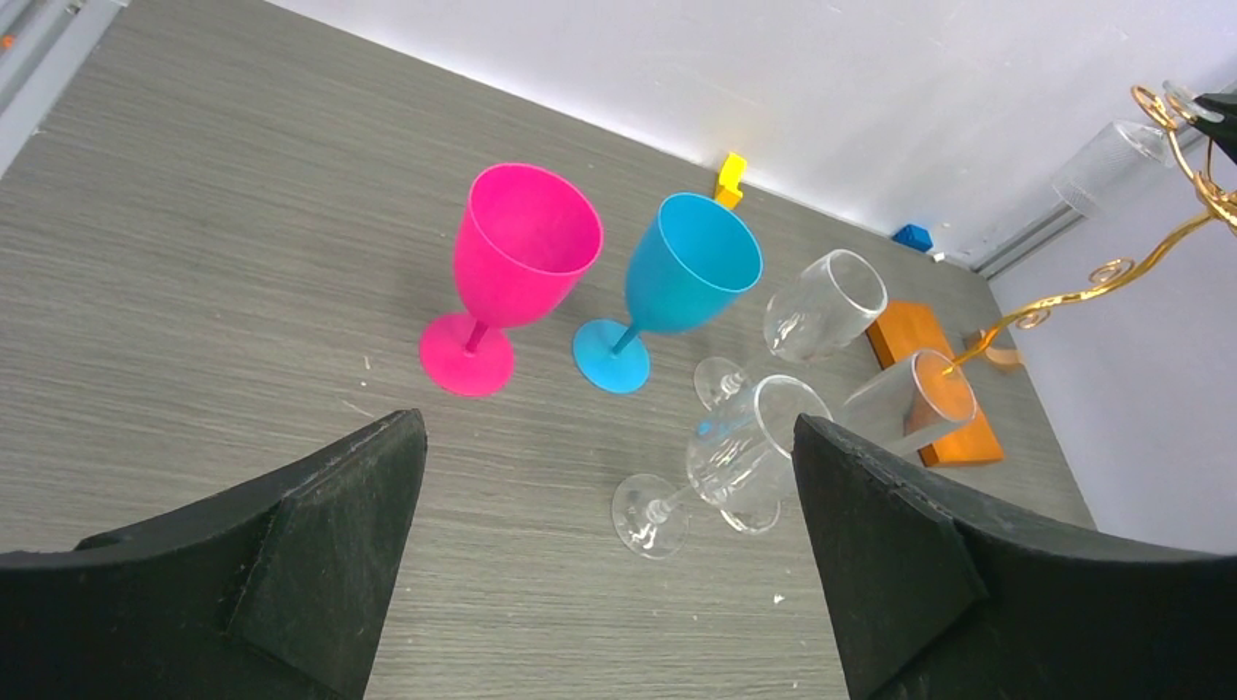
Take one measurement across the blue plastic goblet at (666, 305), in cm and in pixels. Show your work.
Physical size ≈ 18.2 cm
Edges: (610, 392), (729, 211)
Size in pixels = sqrt((729 - 610)^2 + (392 - 211)^2) = 217 px
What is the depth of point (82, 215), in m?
0.418
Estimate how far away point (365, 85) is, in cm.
59.8
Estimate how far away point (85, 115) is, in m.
0.455
